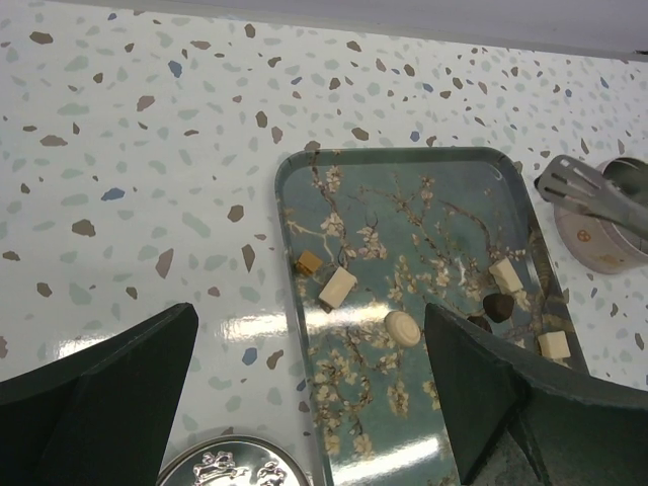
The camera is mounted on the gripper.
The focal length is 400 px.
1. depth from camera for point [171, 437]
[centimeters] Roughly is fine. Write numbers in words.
Thirty-one centimetres.
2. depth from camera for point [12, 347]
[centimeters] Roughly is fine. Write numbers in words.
Thirty centimetres.
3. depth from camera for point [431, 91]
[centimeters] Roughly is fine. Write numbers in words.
Fifty-one centimetres.
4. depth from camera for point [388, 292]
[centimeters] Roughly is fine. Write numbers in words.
Thirty-nine centimetres.
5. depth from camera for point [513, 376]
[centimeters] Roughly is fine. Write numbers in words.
Eight centimetres.
